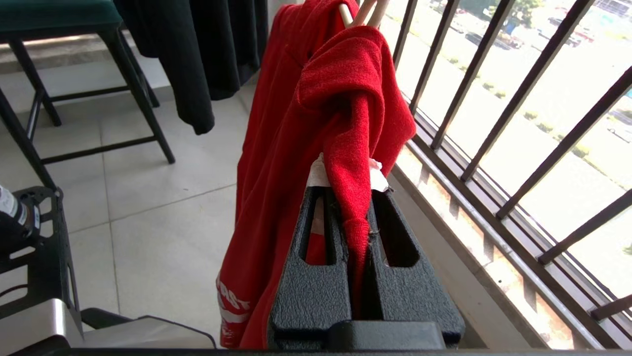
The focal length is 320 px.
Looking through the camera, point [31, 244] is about 53.7 cm away.
